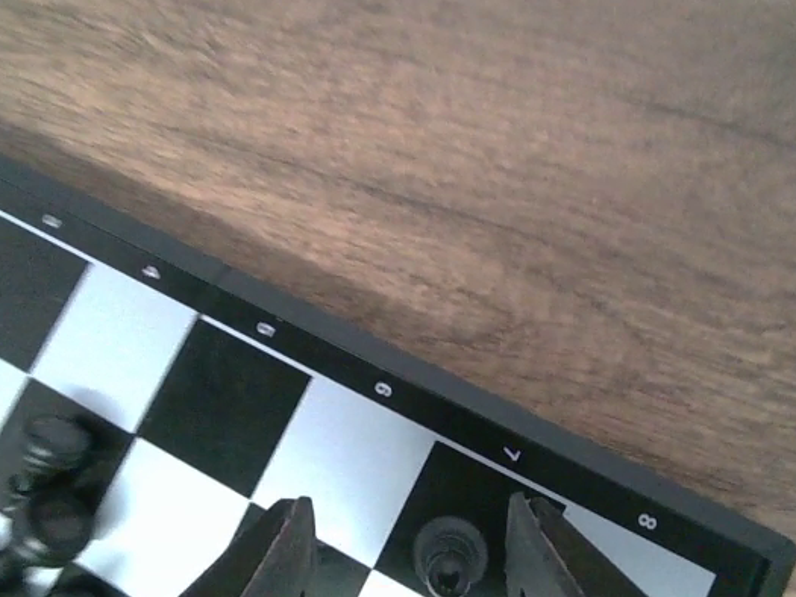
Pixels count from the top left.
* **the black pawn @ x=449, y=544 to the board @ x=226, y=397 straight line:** 0.06 m.
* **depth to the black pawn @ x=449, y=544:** 0.12 m.
